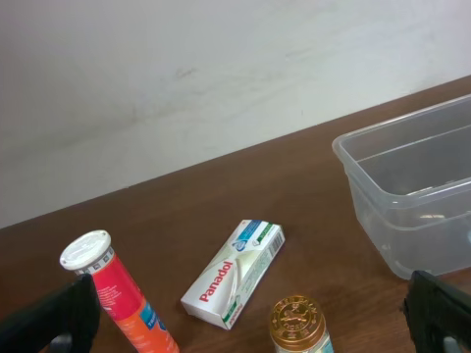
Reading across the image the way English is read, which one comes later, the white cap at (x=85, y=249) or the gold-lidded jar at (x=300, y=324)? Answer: the gold-lidded jar
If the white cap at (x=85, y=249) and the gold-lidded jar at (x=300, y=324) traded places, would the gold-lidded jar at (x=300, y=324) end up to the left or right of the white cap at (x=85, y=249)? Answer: left
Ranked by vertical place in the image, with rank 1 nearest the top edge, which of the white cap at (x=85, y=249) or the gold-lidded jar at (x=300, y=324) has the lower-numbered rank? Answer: the white cap
